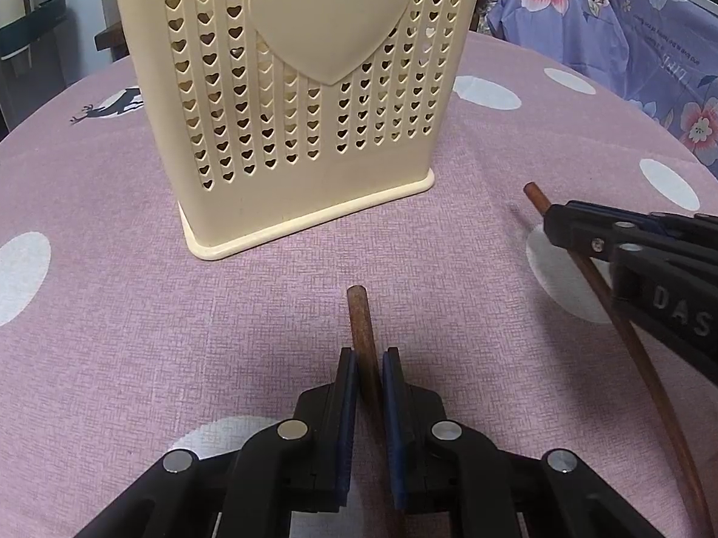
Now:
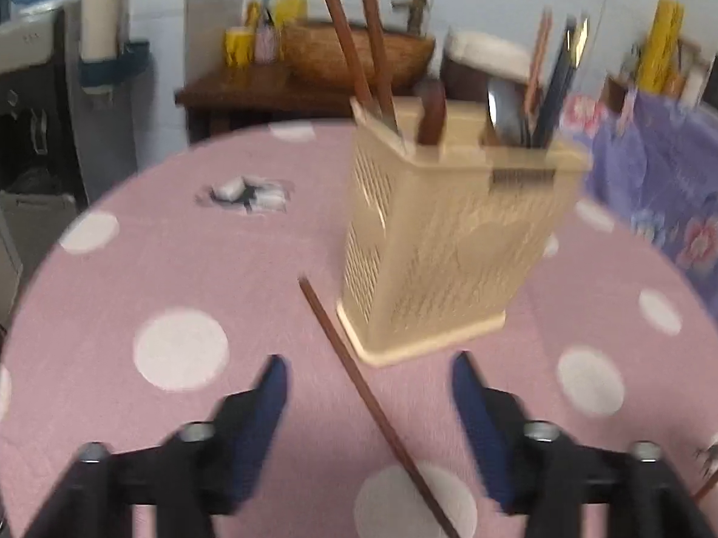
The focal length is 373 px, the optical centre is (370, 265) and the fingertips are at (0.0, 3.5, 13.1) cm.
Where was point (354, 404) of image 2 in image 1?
[169, 320]
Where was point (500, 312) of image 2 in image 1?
[423, 170]
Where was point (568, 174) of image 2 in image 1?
out of view
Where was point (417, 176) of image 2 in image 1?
out of view
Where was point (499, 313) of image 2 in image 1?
[423, 173]
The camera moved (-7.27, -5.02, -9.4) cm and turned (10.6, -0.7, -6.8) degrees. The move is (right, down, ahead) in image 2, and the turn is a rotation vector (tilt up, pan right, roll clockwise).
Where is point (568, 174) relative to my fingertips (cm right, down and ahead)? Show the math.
Match in image 1: out of view, so can't triangulate
Estimated depth ~ 19.6 cm
Right of the camera ~ 11.8 cm
Down from the camera ~ -5.4 cm
Offset = (right, down, depth) - fingertips = (11.8, -5.4, 19.6) - (0.0, 3.5, 13.1) = (11.8, -8.9, 6.5) cm
Would closing now pinch that exact spot? no
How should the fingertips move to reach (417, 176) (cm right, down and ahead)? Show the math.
Match in image 1: out of view, so can't triangulate
Estimated depth ~ 15.4 cm
Right of the camera = (x - centre x) * depth / focal length = (417 - 370) * 15.4 / 373 = 1.9 cm
Down from the camera = (y - centre y) * depth / focal length = (176 - 265) * 15.4 / 373 = -3.7 cm
Offset = (right, down, depth) - fingertips = (1.9, -3.7, 15.4) - (0.0, 3.5, 13.1) = (1.9, -7.2, 2.3) cm
Would closing now pinch that exact spot? no
